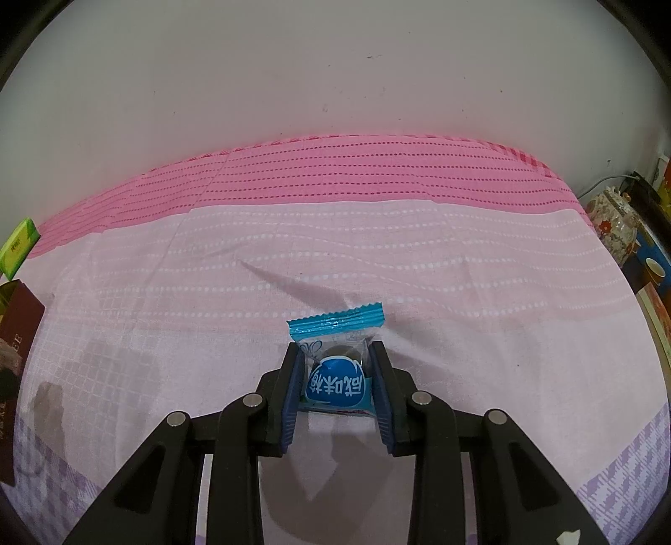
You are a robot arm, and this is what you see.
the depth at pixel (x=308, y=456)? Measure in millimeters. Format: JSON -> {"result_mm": 95}
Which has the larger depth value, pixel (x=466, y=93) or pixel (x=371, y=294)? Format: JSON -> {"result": "pixel (x=466, y=93)"}
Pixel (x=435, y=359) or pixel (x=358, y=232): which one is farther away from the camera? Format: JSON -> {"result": "pixel (x=358, y=232)"}
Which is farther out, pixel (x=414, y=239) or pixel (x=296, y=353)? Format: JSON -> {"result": "pixel (x=414, y=239)"}
